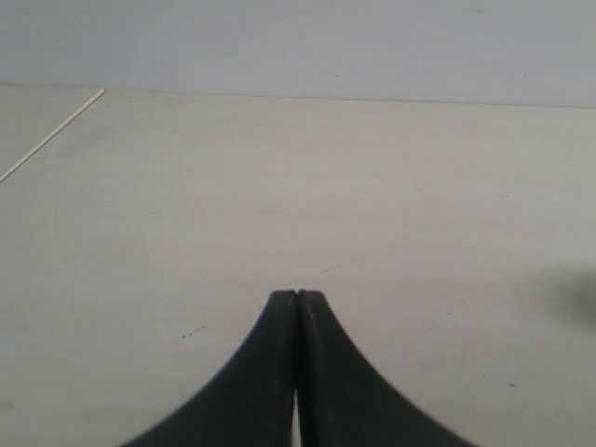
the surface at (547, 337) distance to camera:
321 millimeters
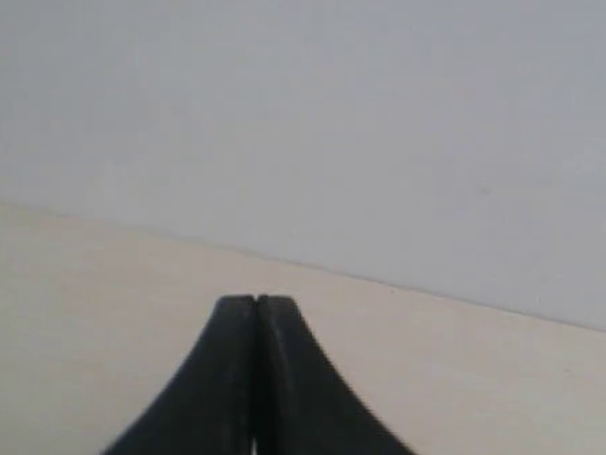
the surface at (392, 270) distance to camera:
692 millimeters
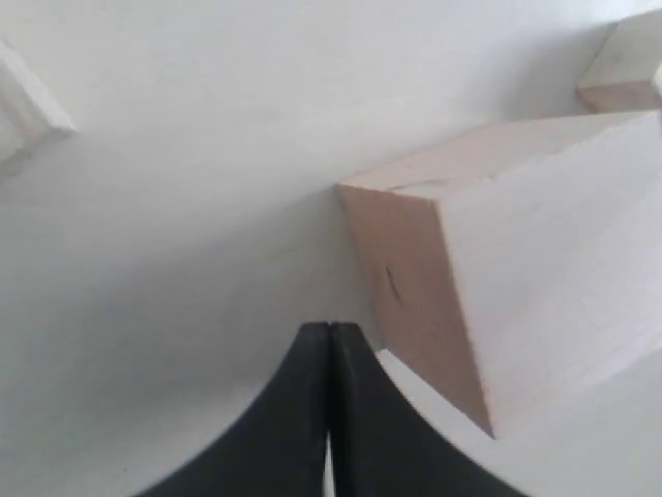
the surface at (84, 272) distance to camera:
182 millimeters
